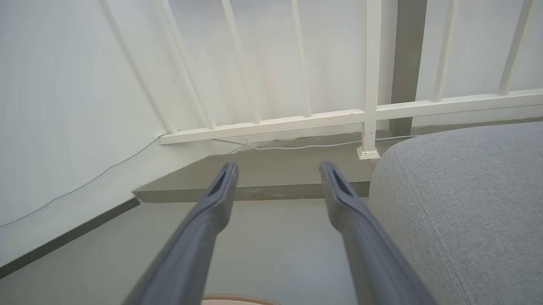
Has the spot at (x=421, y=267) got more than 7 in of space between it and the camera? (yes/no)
yes
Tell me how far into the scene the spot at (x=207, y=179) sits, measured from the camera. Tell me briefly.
The distance from the camera to the spot at (x=207, y=179) is 33.9 in.
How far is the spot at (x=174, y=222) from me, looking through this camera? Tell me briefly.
Seen from the camera, the spot at (x=174, y=222) lies at a depth of 30.6 in.
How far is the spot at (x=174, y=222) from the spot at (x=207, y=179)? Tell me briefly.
Between the spot at (x=174, y=222) and the spot at (x=207, y=179), the distance is 7.9 in.
